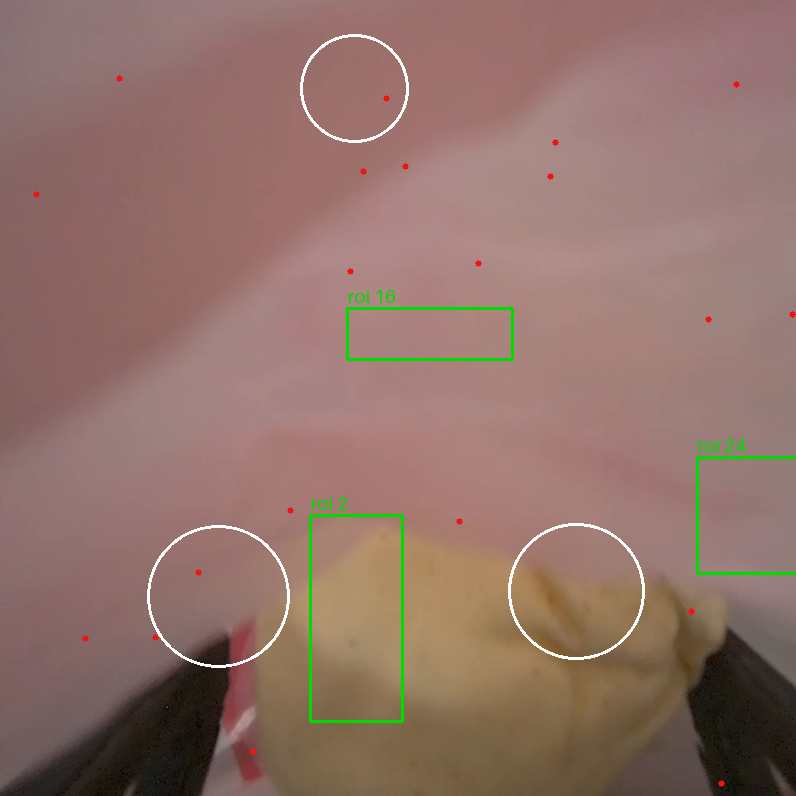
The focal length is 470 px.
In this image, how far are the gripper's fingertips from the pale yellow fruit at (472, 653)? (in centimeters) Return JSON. {"value_cm": 2.6}
